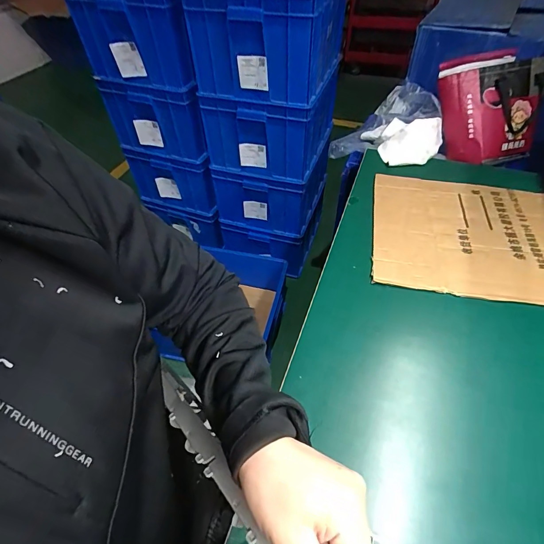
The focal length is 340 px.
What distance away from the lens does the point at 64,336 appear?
0.194 m

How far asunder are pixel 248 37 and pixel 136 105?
1.833ft

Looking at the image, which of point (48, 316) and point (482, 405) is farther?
point (482, 405)

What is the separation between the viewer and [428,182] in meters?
0.818

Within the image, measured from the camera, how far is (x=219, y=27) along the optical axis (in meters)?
1.017

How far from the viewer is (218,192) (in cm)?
149.3

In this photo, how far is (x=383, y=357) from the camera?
0.542m

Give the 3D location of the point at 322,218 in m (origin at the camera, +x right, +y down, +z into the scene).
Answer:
(0.299, -0.315, 2.019)

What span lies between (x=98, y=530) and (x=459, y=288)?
61.5 cm

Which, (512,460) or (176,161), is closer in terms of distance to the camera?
(512,460)

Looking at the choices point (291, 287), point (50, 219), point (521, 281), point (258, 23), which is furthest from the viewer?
point (291, 287)

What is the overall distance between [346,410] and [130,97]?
135.0 cm

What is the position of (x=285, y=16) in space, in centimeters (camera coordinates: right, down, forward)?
(3.7, -70.8, 94.6)

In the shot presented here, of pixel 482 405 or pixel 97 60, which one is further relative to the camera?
pixel 97 60

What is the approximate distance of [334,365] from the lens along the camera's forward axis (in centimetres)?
53.9

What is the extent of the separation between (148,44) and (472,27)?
39.47 inches

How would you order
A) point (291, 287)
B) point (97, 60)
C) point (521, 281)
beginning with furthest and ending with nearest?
1. point (291, 287)
2. point (97, 60)
3. point (521, 281)

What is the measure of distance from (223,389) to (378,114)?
120.5 cm

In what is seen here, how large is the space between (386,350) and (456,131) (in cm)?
66.8

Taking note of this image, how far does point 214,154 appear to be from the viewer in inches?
53.46

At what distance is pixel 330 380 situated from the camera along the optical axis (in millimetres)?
522

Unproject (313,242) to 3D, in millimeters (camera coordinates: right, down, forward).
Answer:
(246, -175, 2032)

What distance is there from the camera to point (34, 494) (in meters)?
0.173
